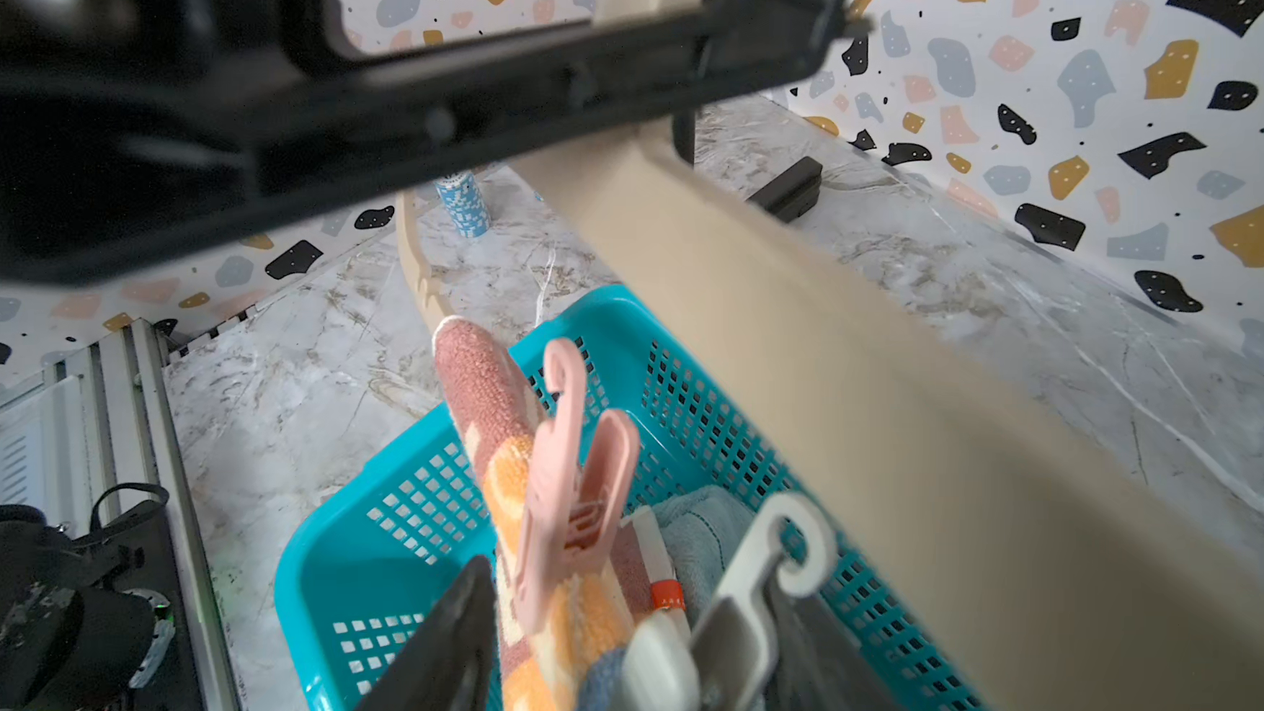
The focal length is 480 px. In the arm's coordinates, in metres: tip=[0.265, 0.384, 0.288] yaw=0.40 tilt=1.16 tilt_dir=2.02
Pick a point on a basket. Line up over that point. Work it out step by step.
Basket: pixel (379, 550)
Going straight down, the gripper lands at: (668, 685)
Offset right in the picture ≈ -0.175 m
Offset up in the picture ≈ 0.058 m
Picture right, in the arm's axes = (cos(yaw), sin(yaw)) = (cos(0.40), sin(0.40)) = (0.921, 0.389)
Picture up, in the arm's axes = (-sin(yaw), cos(yaw)) = (-0.389, 0.921)
Move = offset right × picture right + offset up × picture up = -0.175 × (0.921, 0.389) + 0.058 × (-0.389, 0.921) = (-0.184, -0.015) m
Target = tip + move = (0.265, 0.384) + (-0.184, -0.015) = (0.081, 0.369) m
Length of the move = √((-0.184)² + (-0.015)²) = 0.185 m
Already lined up (within 0.02 m)? 0.185 ≥ 0.02, so no
